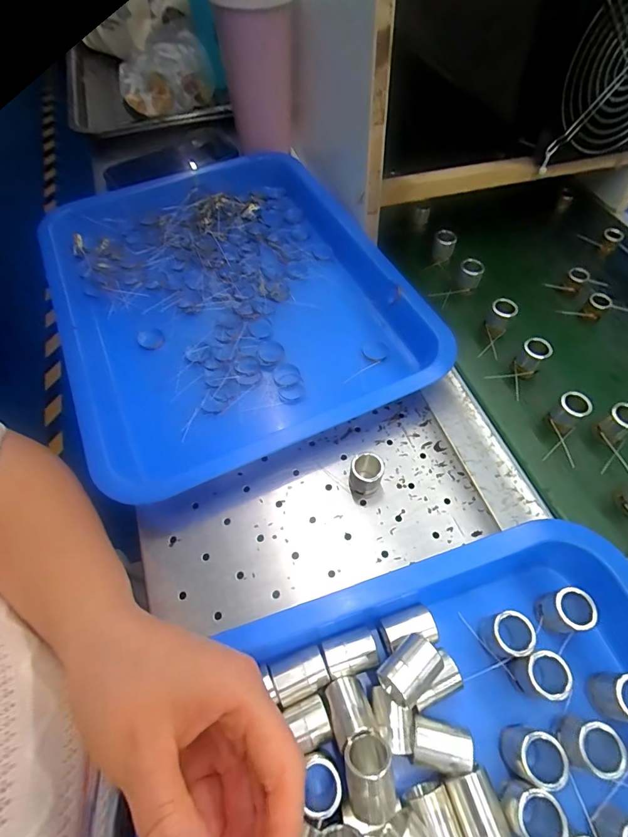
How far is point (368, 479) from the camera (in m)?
0.292
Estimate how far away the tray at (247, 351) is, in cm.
40.3
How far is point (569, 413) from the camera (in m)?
0.323
